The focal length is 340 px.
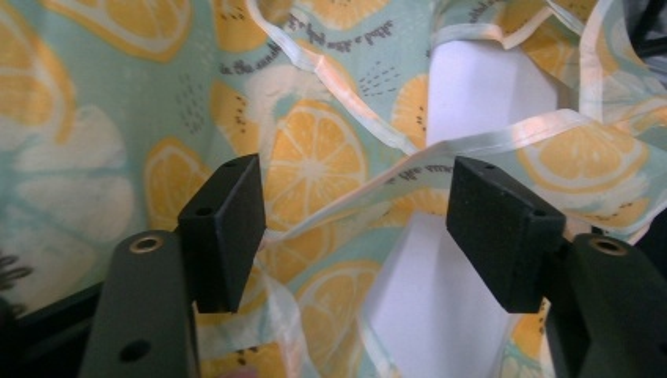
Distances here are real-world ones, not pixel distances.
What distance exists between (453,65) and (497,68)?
2.6cm

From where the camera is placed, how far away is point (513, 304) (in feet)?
0.24

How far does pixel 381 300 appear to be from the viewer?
13.6cm

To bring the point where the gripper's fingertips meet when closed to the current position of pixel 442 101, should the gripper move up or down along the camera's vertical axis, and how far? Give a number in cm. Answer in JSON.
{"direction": "up", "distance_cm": 4.1}

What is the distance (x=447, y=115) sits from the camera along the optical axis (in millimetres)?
174

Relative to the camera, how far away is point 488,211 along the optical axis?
0.08 metres

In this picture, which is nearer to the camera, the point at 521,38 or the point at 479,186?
the point at 479,186

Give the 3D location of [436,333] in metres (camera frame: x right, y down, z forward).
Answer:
(0.041, 0.057, 0.134)

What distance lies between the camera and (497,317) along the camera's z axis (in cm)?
13.9

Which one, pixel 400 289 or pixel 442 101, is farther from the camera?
pixel 442 101

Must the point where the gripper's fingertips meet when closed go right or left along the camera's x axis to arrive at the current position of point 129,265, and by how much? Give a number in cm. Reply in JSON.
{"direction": "left", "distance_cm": 4.3}

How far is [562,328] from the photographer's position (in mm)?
63

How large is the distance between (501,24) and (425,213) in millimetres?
122

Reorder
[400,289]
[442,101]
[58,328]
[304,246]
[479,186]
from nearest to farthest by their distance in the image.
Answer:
1. [58,328]
2. [479,186]
3. [304,246]
4. [400,289]
5. [442,101]

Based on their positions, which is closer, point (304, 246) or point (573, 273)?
point (573, 273)

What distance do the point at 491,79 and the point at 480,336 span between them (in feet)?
0.43

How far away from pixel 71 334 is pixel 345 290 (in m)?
0.08

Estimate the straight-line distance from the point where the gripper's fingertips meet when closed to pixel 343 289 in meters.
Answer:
0.04

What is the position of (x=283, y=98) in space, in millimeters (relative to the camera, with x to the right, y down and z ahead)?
(-21, -39, 145)

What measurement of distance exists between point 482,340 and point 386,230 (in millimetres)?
58

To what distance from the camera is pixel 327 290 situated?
0.12m

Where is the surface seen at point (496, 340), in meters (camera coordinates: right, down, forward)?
(0.065, 0.060, 0.135)

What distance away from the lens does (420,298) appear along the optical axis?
0.456ft

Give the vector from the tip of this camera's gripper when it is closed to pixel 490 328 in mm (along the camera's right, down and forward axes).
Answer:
(58, 61, 29)

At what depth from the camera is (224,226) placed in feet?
0.24

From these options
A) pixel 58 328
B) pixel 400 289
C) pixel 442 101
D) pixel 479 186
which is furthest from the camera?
pixel 442 101
